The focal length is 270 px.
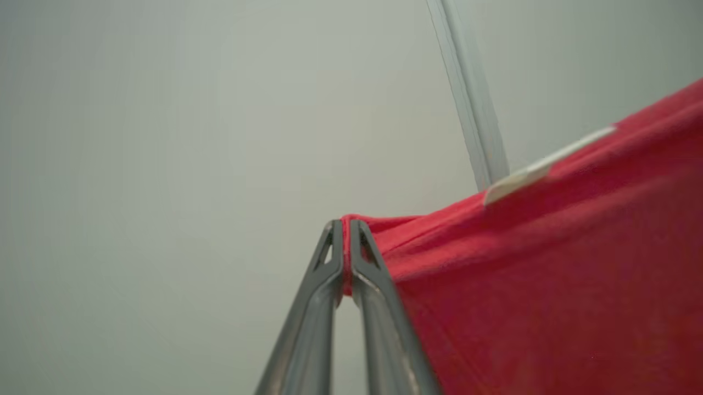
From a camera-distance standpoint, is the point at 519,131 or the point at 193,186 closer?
the point at 193,186

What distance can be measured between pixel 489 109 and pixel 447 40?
0.439 ft

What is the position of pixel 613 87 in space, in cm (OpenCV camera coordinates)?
(45.5, -21.3, 44.6)

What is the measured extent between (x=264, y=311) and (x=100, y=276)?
0.243 meters

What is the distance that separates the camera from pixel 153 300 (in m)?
0.388

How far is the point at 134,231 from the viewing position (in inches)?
15.15

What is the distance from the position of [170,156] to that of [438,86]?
0.435m

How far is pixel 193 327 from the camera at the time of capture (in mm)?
395

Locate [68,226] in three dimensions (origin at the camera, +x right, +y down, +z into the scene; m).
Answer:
(-0.411, 0.026, 0.370)

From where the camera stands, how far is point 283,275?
416 millimetres

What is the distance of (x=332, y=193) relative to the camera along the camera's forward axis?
42.7 centimetres

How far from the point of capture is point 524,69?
44.2 cm

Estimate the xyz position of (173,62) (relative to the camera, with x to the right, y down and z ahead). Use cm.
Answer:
(-26.5, -21.7, 38.7)

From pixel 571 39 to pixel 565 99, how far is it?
99 millimetres

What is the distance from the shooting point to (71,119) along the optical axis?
366mm

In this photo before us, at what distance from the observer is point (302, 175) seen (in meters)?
0.420

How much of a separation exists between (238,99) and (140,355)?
409 millimetres

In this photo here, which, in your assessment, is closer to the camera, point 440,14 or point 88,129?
point 88,129

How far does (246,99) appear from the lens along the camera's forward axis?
405 millimetres

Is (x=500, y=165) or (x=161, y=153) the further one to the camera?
(x=500, y=165)

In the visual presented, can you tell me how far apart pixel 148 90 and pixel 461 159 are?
1.636 feet
